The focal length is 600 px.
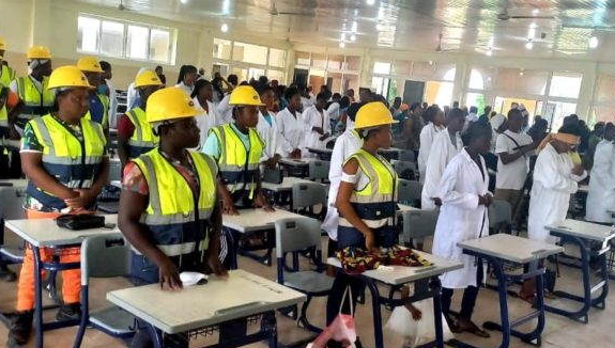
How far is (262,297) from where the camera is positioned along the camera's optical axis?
2342mm

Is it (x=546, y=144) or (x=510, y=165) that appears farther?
(x=510, y=165)

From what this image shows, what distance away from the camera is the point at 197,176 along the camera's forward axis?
2525 mm

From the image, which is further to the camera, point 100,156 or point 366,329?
point 366,329

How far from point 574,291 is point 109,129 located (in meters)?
6.00

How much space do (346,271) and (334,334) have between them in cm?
33

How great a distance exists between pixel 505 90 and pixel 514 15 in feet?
30.4

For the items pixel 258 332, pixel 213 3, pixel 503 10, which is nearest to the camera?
pixel 258 332

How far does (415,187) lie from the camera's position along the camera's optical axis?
6088 mm

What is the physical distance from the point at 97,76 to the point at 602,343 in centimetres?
468

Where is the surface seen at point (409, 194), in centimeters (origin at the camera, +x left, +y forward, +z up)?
(-103, 603, -21)

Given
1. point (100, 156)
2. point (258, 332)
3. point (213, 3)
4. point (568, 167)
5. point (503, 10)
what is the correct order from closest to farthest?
1. point (258, 332)
2. point (100, 156)
3. point (568, 167)
4. point (503, 10)
5. point (213, 3)

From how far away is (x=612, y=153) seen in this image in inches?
267

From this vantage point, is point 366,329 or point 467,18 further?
point 467,18

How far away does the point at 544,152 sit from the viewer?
16.9 ft

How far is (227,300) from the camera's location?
2.27m

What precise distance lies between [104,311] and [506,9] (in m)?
8.33

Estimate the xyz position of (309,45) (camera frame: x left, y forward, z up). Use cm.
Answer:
(-8, 2278, 494)

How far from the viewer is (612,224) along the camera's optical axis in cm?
672

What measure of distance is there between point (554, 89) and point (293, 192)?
49.4 ft

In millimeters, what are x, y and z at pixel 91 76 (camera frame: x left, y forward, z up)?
(1827, 5030, 828)

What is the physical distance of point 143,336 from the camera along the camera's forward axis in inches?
94.3

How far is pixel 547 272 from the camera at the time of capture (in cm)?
565
